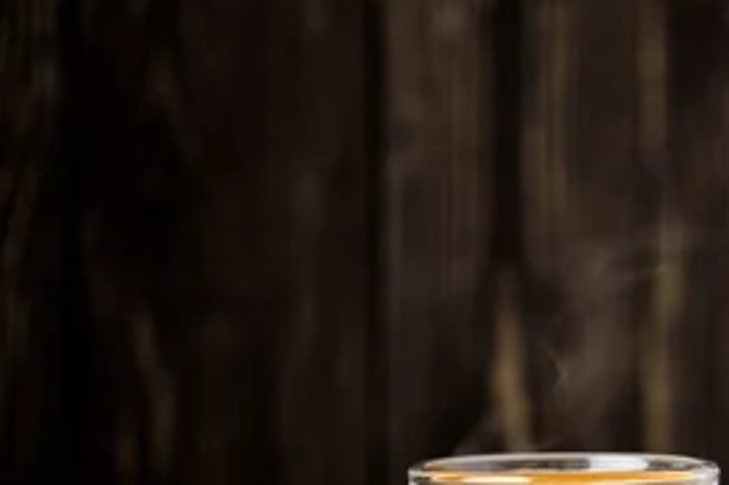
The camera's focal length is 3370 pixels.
the cup rim at (x=563, y=480) distance to camera ... 75.6 centimetres
